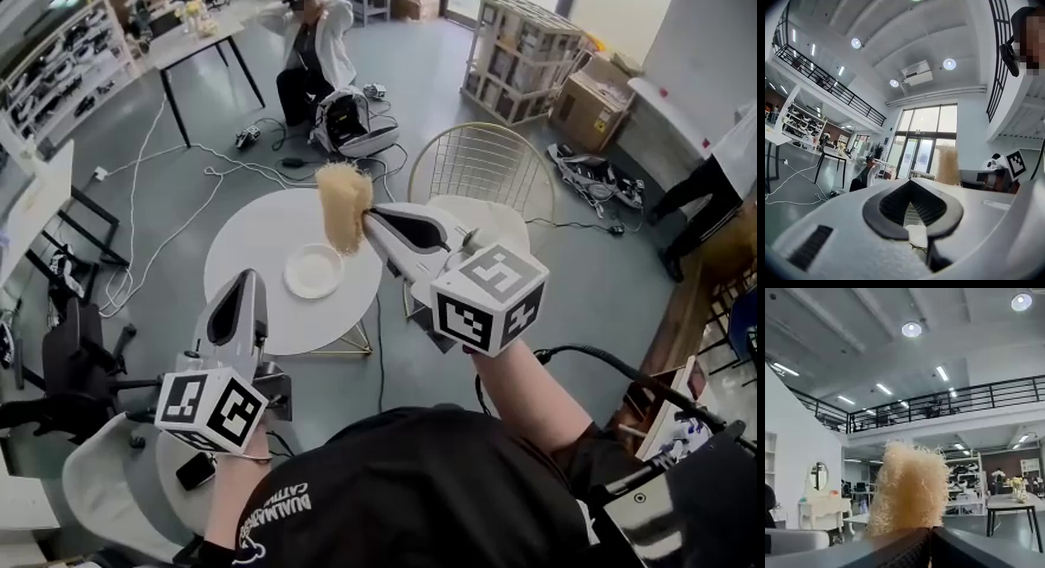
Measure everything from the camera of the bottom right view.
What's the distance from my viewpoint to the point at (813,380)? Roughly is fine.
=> Around 612cm.
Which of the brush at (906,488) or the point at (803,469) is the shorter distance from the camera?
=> The brush at (906,488).
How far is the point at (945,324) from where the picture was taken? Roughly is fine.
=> Around 443cm.
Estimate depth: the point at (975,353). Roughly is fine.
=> Around 440cm.
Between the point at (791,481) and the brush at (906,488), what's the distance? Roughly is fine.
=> Around 308cm.
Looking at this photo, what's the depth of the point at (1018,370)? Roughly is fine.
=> Around 389cm.
